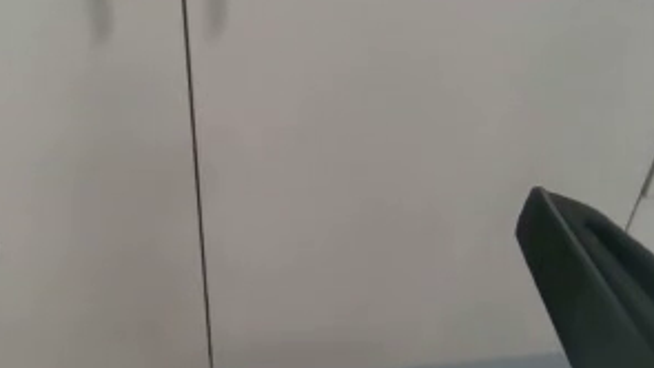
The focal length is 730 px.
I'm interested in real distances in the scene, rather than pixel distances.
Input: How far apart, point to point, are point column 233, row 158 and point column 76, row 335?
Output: 9.9 inches.
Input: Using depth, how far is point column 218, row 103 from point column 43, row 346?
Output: 12.5 inches.
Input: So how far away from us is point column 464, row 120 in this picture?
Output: 24.0 inches.
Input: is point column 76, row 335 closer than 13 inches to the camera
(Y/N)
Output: N.
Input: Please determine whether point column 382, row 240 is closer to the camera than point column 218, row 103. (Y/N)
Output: N.
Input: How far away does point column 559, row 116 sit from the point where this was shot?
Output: 24.7 inches.
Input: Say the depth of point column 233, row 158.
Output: 23.0 inches.
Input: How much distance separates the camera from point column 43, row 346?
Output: 26.2 inches.
